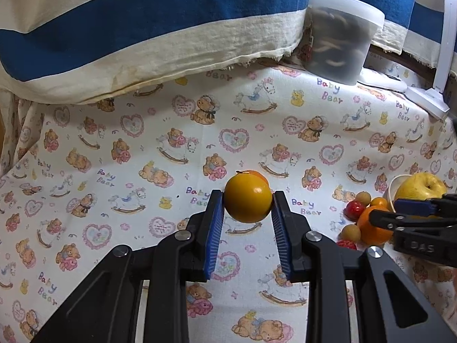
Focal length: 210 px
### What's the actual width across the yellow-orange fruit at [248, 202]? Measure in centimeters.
About 2.7 cm.

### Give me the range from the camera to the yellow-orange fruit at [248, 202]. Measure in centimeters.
About 10.7 cm.

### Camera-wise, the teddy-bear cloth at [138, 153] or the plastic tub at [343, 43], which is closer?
The plastic tub.

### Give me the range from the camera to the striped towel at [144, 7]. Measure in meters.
About 0.140 m.

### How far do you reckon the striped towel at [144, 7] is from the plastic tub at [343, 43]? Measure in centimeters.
About 21.4 cm.

